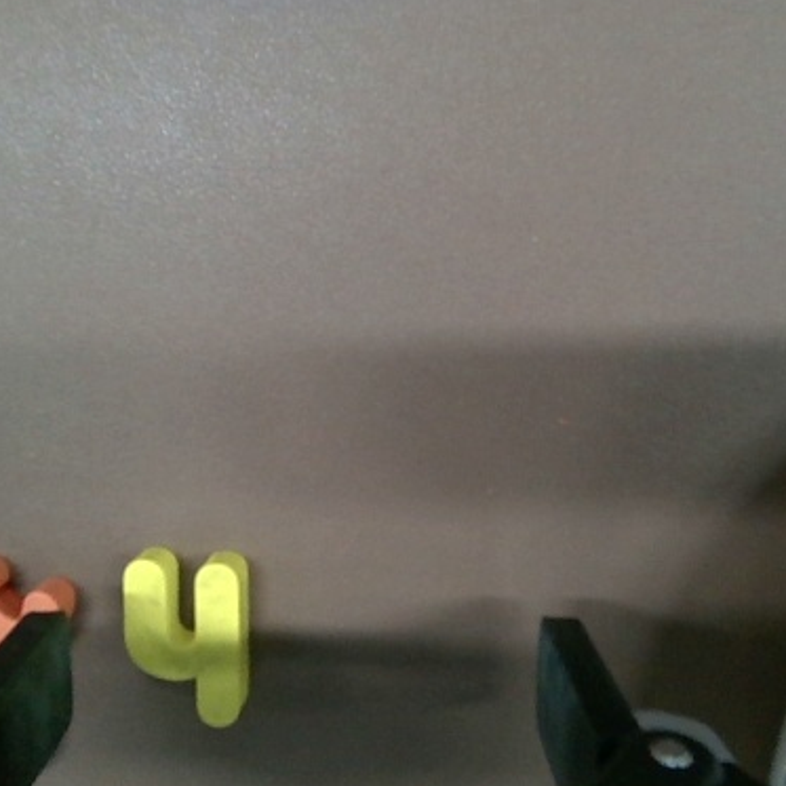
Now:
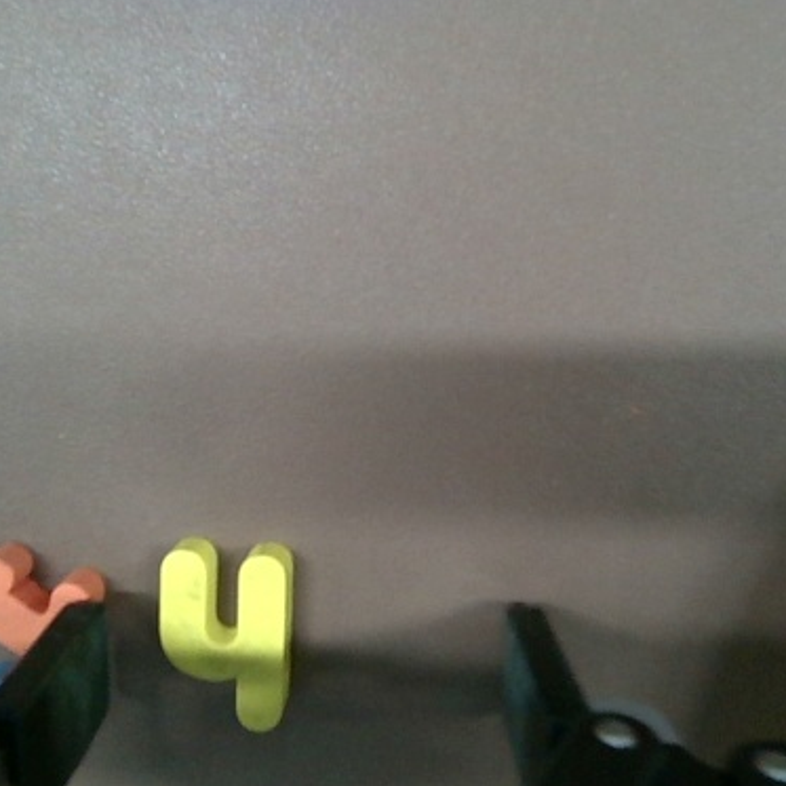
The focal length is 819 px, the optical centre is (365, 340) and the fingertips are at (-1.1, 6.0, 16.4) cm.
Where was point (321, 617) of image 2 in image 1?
[280, 616]
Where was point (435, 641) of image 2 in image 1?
[391, 634]
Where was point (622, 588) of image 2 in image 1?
[567, 576]
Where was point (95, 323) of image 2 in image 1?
[60, 349]
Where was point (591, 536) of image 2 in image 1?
[539, 528]
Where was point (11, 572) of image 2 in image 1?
out of view
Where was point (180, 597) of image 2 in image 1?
[142, 603]
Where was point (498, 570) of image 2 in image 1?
[453, 564]
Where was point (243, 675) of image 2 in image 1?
[202, 674]
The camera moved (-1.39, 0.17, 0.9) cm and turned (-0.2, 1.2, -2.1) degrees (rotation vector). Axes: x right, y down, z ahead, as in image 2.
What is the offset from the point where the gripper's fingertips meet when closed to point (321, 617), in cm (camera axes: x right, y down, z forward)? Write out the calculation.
Same point in image 1: (280, 616)
Lens distortion: small
With the camera's turn undone = (280, 616) rotated by (0.2, -1.2, 2.1) degrees = (253, 610)
Shift in x = 253 - 321 = -68 px
Pixels from centre = 253 - 365 = -112 px
Depth = (focal length * move right - pixels from centre * move ahead) / shift = (819 * (-1.39) - (-112) * 0.9) / (-68) = (-1138.41 - (-100.8)) / (-68) = -1037.61 / (-68) = 15.3 cm
Right of the camera = (x - centre x) * depth / focal length = (321 - 365) * 15.3 / 819 = -0.8 cm
Down from the camera = (y - centre y) * depth / focal length = (617 - 340) * 15.3 / 819 = 5.2 cm
Offset = (right, down, depth) - fingertips = (-0.8, 5.2, 15.3) - (-1.1, 6.0, 16.4) = (0.3, -0.8, -1.1) cm
Between the fingers? yes
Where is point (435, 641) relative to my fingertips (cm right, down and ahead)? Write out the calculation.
Same point in image 1: (391, 634)
Lens distortion: small
With the camera's turn undone = (391, 634) rotated by (0.2, -1.2, 2.1) degrees = (363, 631)
Shift in x = 363 - 435 = -72 px
Pixels from centre = 363 - 365 = -2 px
Depth = (focal length * move right - pixels from centre * move ahead) / shift = (819 * (-1.39) - (-2) * 0.9) / (-72) = (-1138.41 - (-1.8)) / (-72) = -1136.61 / (-72) = 15.8 cm
Right of the camera = (x - centre x) * depth / focal length = (435 - 365) * 15.8 / 819 = 1.4 cm
Down from the camera = (y - centre y) * depth / focal length = (641 - 340) * 15.8 / 819 = 5.8 cm
Offset = (right, down, depth) - fingertips = (1.4, 5.8, 15.8) - (-1.1, 6.0, 16.4) = (2.5, -0.2, -0.6) cm
Between the fingers? maybe
